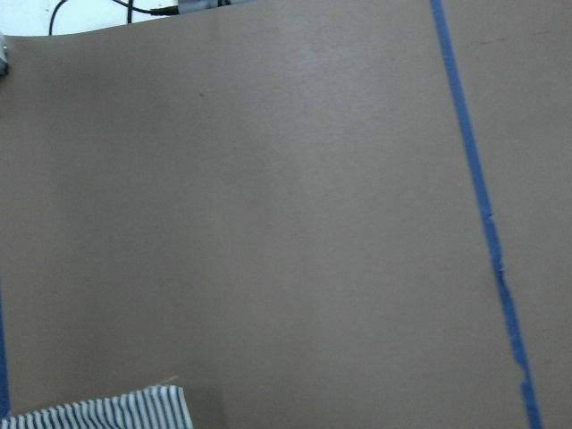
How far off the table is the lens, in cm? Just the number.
33.0
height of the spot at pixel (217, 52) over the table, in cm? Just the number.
0.0
